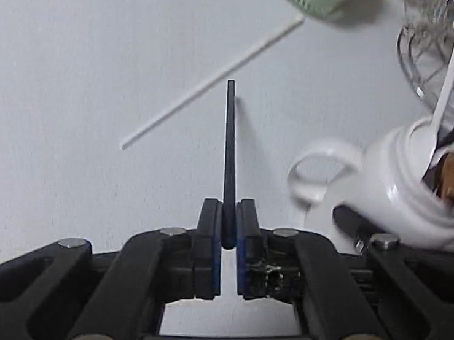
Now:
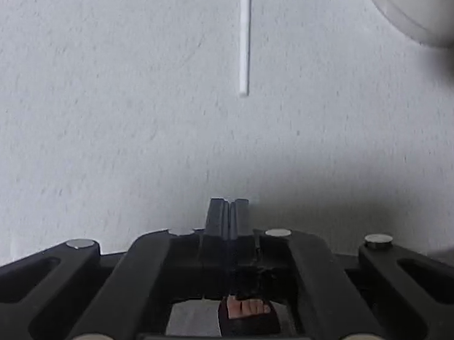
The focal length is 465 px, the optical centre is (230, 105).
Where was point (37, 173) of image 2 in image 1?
out of view
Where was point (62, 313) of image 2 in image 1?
on the gripper
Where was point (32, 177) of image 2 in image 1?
out of view
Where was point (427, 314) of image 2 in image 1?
on the gripper
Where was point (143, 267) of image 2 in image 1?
on the gripper
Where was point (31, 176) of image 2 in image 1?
out of view
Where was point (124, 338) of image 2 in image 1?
on the gripper
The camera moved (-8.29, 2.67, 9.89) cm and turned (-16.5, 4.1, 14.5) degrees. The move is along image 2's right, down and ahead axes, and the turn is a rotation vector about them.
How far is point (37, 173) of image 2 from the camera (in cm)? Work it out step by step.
Same point in image 1: out of view, so can't triangulate
Depth ≈ 17.8 cm
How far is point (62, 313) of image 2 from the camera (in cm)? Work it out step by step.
Same point in image 1: it moves with the camera, so can't triangulate
Depth ≈ 7.3 cm
